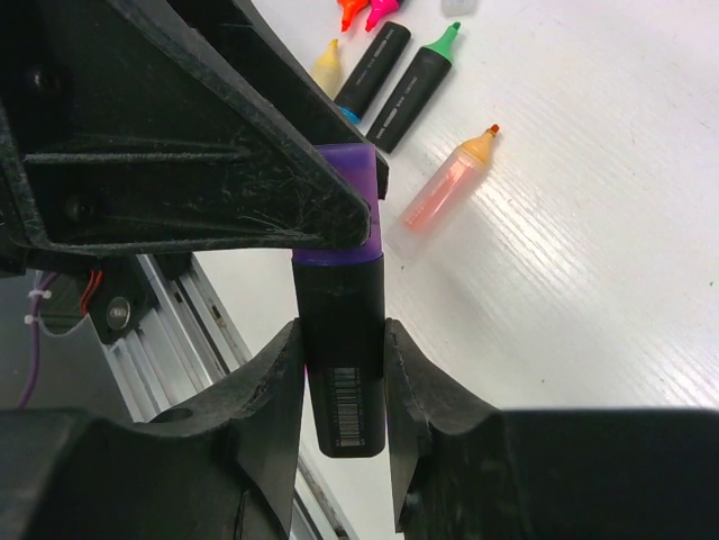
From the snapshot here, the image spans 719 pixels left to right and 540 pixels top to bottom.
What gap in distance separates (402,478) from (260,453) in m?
0.029

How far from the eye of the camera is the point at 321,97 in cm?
13.7

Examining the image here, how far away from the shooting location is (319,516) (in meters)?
0.298

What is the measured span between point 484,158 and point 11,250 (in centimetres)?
34.7

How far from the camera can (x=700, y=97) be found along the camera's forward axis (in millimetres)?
241

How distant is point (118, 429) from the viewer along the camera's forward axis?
38 mm

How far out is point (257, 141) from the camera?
104 millimetres

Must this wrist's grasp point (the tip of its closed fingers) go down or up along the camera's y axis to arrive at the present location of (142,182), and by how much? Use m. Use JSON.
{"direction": "up", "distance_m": 0.042}

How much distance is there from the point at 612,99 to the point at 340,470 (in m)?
0.288

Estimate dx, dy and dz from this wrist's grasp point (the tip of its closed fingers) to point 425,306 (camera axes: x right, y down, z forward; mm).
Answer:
(47, 3, 140)

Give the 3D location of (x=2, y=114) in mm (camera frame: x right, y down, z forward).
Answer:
(-75, -33, 92)

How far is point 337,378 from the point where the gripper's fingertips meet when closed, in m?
0.017

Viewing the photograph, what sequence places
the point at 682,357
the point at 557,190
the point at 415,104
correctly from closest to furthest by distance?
the point at 682,357
the point at 557,190
the point at 415,104

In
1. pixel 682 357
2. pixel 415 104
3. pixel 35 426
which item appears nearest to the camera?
pixel 35 426

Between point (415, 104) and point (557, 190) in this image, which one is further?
point (415, 104)

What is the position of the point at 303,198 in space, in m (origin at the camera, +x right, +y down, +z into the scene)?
(-0.014, -0.018, 0.110)

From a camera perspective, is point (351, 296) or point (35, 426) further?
point (351, 296)

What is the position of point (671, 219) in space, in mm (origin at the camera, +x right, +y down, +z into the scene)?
(168, -29, 238)

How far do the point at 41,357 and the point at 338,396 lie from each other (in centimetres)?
44.2

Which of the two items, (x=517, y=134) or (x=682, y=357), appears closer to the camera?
(x=682, y=357)

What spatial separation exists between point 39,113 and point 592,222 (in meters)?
0.258

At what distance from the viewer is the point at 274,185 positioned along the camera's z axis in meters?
0.109

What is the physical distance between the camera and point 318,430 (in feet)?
0.495

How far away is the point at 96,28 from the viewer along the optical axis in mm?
94

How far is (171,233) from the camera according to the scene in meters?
0.115

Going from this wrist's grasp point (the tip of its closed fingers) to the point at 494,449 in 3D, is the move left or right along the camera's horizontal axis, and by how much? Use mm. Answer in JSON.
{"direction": "right", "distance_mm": 17}

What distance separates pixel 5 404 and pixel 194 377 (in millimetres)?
258
